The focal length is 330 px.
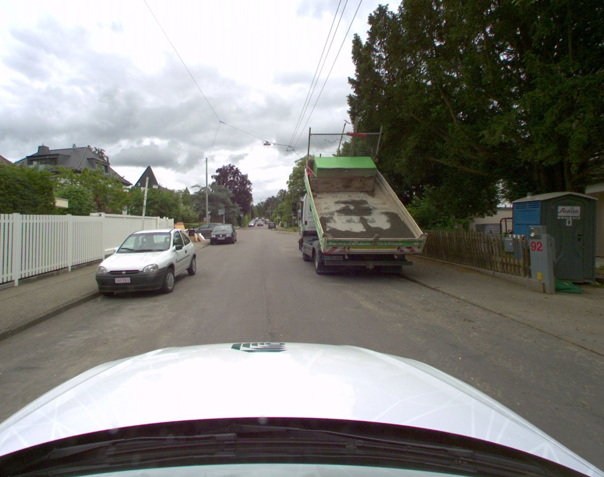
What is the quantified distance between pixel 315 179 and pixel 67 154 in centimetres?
4532

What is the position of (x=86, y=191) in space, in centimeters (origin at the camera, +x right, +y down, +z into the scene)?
(-1483, -314, 2028)

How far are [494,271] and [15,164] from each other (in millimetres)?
13061

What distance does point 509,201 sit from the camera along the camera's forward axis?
10317mm

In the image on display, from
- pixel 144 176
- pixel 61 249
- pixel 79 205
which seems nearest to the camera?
pixel 61 249

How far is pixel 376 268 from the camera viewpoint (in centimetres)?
1011

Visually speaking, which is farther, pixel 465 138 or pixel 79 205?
pixel 79 205

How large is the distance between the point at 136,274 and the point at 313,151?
687cm

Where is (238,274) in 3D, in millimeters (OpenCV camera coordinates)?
(-1919, 1019, 9402)

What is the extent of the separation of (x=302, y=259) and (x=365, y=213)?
13.3 ft

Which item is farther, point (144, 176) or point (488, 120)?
point (144, 176)

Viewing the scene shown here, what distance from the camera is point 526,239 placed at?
8.13 m

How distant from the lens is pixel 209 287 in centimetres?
752

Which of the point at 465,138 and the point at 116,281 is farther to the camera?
the point at 465,138

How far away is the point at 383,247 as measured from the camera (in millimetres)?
8376

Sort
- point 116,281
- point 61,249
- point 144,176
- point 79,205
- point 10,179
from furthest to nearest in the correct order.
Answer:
point 79,205 → point 144,176 → point 61,249 → point 10,179 → point 116,281

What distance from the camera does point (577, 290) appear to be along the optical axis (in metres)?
7.90

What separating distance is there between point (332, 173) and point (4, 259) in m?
8.93

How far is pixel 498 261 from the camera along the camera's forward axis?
29.2 feet

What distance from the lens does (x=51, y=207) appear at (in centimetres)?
872

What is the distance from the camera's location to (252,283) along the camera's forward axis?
314 inches

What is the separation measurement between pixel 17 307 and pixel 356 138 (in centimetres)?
983

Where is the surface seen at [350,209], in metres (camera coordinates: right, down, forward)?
(1.34, -0.88, 10.02)
